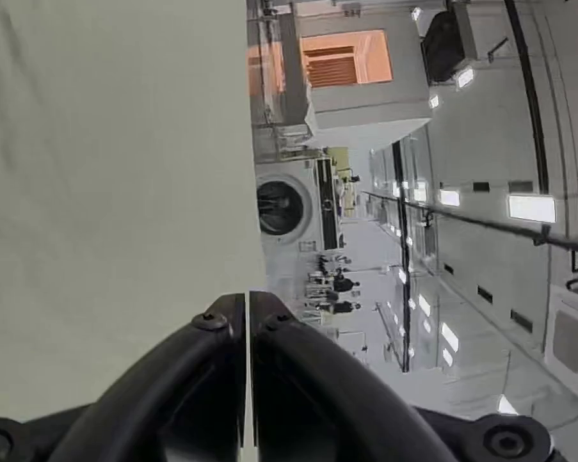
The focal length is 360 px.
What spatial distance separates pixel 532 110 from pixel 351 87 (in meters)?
3.69

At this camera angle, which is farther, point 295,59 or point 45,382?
point 295,59

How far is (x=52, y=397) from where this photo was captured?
0.26 meters

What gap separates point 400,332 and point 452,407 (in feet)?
8.99

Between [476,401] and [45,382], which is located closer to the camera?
[45,382]

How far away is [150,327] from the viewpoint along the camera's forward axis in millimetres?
443

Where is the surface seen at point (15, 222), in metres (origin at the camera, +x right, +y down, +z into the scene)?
(-0.207, 0.005, 0.227)

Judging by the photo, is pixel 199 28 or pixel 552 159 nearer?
pixel 199 28

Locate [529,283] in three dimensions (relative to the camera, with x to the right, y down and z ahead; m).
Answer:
(5.452, 1.494, 7.304)

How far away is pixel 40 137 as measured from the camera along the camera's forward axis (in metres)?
0.25

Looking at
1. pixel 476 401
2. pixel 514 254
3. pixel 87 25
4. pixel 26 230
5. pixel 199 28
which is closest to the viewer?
pixel 26 230

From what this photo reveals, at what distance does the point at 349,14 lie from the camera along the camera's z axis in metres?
6.41

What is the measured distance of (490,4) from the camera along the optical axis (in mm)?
5596

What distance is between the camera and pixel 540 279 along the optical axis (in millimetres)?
6818

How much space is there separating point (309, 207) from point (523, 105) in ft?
22.93

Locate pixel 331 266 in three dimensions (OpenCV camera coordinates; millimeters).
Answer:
(1067, 907, 9138)

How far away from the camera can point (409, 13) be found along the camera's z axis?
20.731ft

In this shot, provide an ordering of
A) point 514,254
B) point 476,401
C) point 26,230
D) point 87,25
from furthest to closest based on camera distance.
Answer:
point 514,254
point 476,401
point 87,25
point 26,230

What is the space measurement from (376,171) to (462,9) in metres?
4.55

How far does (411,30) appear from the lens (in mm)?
6442

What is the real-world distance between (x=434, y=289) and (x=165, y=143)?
9.69 m

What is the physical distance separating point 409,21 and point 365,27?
96.0 centimetres

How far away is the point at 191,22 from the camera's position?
593 mm
